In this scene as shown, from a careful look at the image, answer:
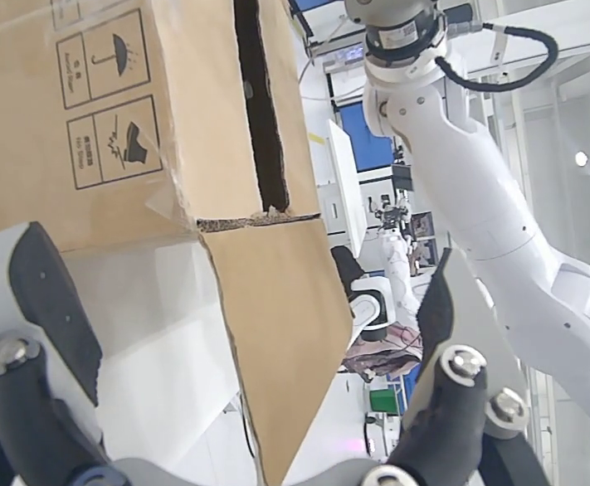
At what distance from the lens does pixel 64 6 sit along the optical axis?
0.562ft

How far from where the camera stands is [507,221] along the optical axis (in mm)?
439

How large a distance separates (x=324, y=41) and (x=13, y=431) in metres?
6.486

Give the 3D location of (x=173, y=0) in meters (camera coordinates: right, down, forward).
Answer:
(-0.057, -0.115, 0.177)

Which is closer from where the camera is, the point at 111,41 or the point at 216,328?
the point at 111,41

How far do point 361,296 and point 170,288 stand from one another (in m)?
1.716

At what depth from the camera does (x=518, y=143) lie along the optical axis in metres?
7.802

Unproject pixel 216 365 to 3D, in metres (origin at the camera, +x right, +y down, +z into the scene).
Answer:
(-0.102, 0.160, 0.511)

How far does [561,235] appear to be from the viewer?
7906 mm

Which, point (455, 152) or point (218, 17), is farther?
point (455, 152)

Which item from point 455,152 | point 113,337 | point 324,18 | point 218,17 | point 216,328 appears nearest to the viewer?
point 218,17

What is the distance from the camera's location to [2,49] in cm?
18.2

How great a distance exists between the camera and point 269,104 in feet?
1.130

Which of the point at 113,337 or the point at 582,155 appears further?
the point at 582,155

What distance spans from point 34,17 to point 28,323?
180 mm

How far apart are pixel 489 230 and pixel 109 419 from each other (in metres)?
0.414

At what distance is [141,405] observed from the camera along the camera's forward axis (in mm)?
351

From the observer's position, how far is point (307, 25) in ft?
17.289

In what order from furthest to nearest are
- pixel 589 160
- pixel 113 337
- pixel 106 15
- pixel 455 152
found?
pixel 589 160 > pixel 455 152 > pixel 113 337 > pixel 106 15

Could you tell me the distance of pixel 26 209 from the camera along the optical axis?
7.35 inches

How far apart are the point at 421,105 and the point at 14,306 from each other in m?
0.393

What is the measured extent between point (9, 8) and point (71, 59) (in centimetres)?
5.2

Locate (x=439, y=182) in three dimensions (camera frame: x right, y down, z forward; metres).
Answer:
(0.152, -0.065, 0.437)
